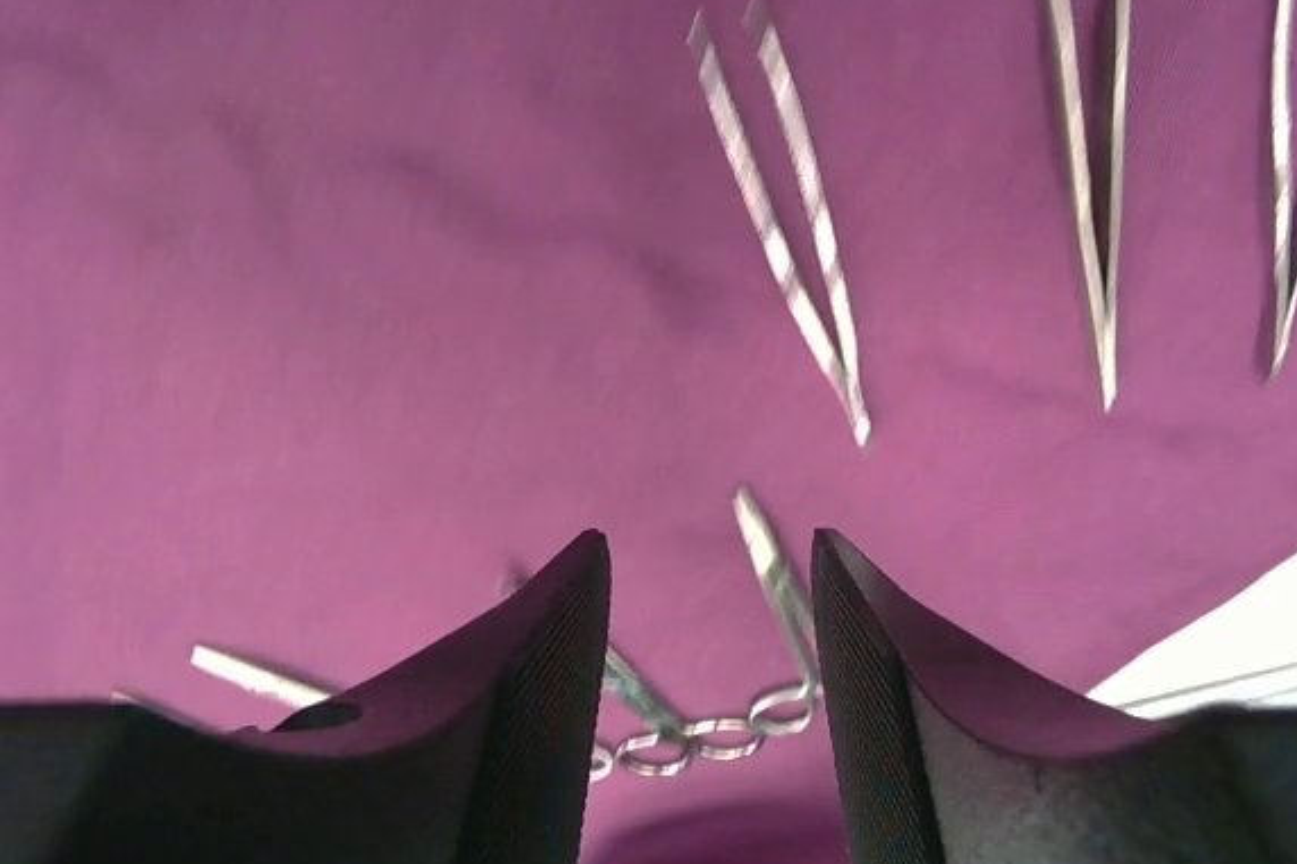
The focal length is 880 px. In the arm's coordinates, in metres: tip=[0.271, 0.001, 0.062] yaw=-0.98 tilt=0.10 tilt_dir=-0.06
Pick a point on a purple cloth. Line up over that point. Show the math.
Purple cloth: at (391, 295)
Where the gripper would land: (698, 369)
Gap right in the picture ≈ -0.056 m
Gap up in the picture ≈ 0.022 m
Picture right, in the arm's axes = (cos(yaw), sin(yaw)) = (cos(-0.98), sin(-0.98)) = (0.557, -0.830)
Picture up, in the arm's axes = (-sin(yaw), cos(yaw)) = (0.830, 0.557)
Move = gap right × picture right + gap up × picture up = -0.056 × (0.557, -0.830) + 0.022 × (0.830, 0.557) = (-0.013, 0.059) m
Target = tip + move = (0.271, 0.001) + (-0.013, 0.059) = (0.258, 0.060) m
Length of the move = √((-0.013)² + 0.059²) = 0.060 m
Already lined up (within 0.02 m)? 0.060 ≥ 0.02, so no
